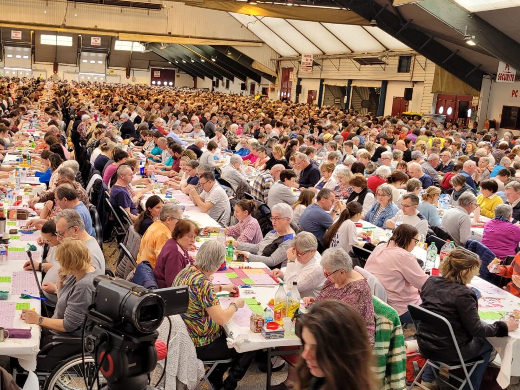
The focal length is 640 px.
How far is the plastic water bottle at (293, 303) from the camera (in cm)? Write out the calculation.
Opposite edges: (293, 281), (292, 320)
Physical span ≈ 26.7 cm
Span in pixels = √((293 − 292)² + (320 − 281)²) = 39 px
Depth = focal length × physical span / span in pixels = 640 × 26.7 / 39 = 438.2 cm
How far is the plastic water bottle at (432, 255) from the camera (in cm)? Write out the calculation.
Opposite edges: (433, 242), (429, 271)
Physical span ≈ 26.9 cm
Span in pixels = √((433 − 429)² + (271 − 242)²) = 29 px
Depth = focal length × physical span / span in pixels = 640 × 26.9 / 29 = 593.7 cm
